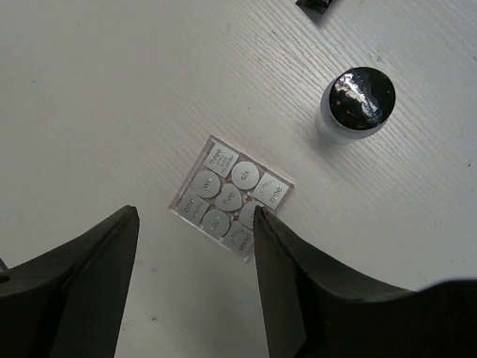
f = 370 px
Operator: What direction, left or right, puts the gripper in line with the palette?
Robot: right
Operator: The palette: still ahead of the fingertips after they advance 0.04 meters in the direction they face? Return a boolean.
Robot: true
